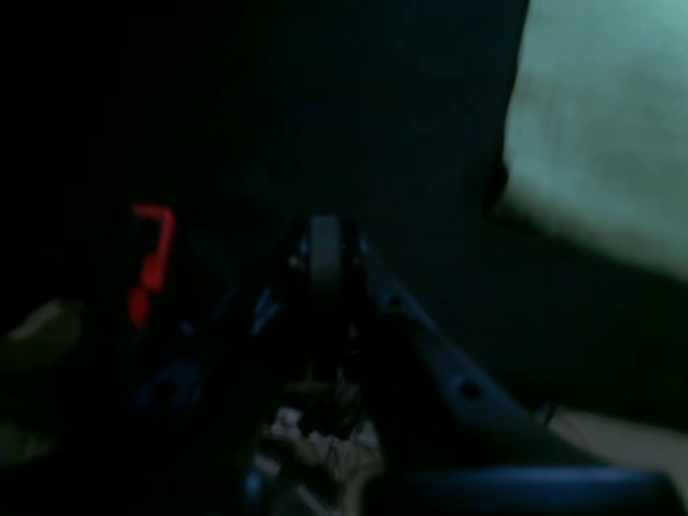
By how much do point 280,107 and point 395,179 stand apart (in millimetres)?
105

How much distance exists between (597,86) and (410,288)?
0.21 metres

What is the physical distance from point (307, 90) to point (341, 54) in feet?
0.14

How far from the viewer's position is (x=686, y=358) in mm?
236

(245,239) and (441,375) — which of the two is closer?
(441,375)

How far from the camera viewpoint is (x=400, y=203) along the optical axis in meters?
0.27

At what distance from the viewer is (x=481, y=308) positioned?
0.24m

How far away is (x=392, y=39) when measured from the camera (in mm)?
313

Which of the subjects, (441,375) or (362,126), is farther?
(362,126)

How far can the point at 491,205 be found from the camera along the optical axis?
0.27 metres

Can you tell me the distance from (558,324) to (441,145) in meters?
0.14

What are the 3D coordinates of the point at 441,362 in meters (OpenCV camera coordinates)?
(0.017, 0.018, 0.068)

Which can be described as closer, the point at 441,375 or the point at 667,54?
the point at 441,375

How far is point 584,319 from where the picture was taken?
9.54 inches

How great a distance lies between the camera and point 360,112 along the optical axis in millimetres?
291

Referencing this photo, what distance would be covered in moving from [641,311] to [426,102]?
0.643ft

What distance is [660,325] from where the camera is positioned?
241 millimetres

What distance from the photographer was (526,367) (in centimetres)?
23.4

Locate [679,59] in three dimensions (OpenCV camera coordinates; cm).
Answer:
(25.0, -14.8, 30.2)

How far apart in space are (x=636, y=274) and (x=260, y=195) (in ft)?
0.81

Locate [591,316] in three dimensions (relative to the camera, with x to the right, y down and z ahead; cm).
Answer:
(14.9, 3.5, 24.3)
